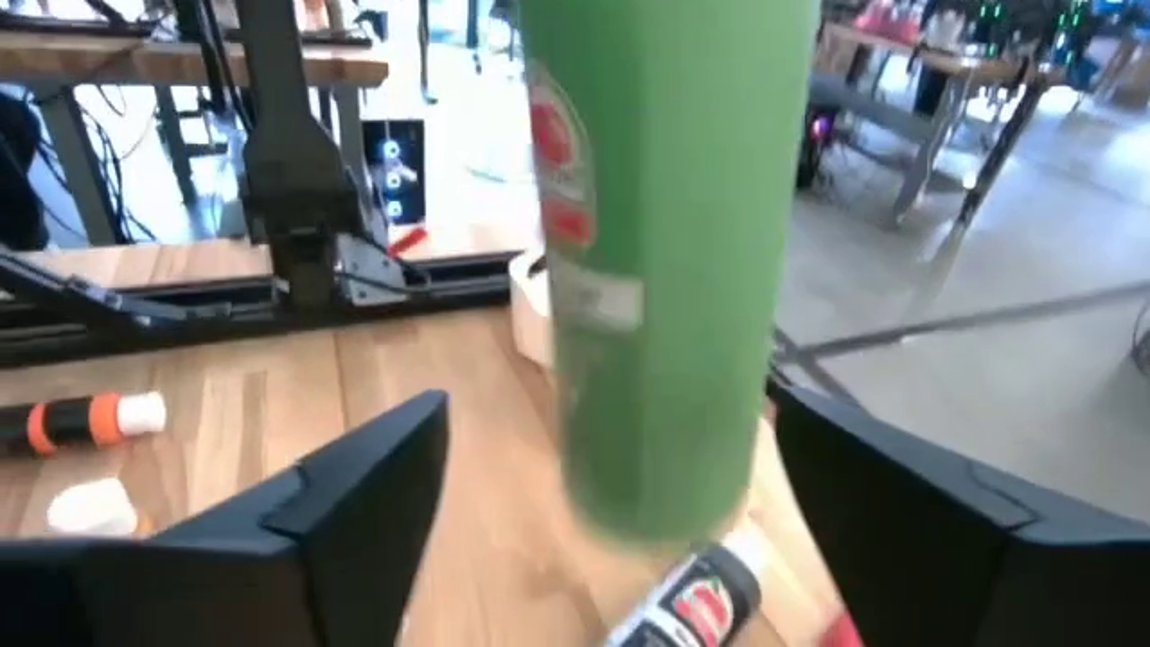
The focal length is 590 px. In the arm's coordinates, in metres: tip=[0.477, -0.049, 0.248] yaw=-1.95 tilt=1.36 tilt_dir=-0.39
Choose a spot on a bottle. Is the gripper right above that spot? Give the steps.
Bottle: pixel (665, 252)
Spot straight below the gripper: (628, 417)
Gap right in the image ≈ 0.000 m
Gap up in the image ≈ -0.003 m
Image right, in the arm's axes = (cos(yaw), sin(yaw)) = (cos(-1.95), sin(-1.95)) = (-0.370, -0.929)
Image up, in the arm's axes = (-sin(yaw), cos(yaw)) = (0.929, -0.370)
Move = gap right × image right + gap up × image up = 0.000 × (-0.370, -0.929) + (-0.003) × (0.929, -0.370) = (-0.003, 0.001) m
Target = tip + move = (0.477, -0.049) + (-0.003, 0.001) = (0.474, -0.048) m
Distance to move = √((-0.003)² + 0.001²) = 0.003 m
Lined up (within 0.02 m)? 0.003 < 0.02, so yes
